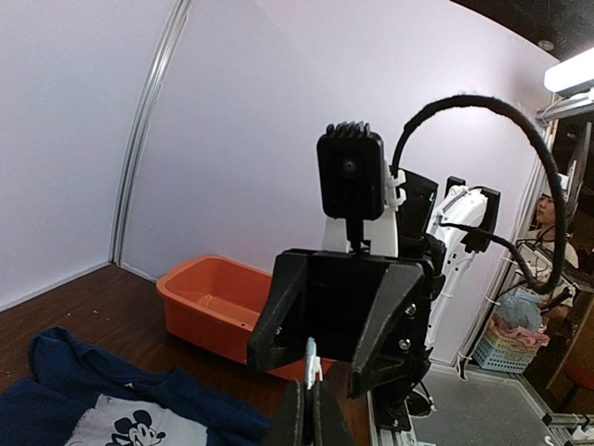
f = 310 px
(1) Estimate the camera's range to point (228, 111). A rough figure will do. Spell it out.
Solution: Seven hundred twenty-two millimetres.
(2) For this photo, is point (112, 312) or point (172, 378) closer to the camera?
Solution: Point (172, 378).
(3) Between point (225, 128) and point (493, 419), how far is it? A rough figure will do. Spell it out.
Solution: Nine hundred forty-six millimetres.
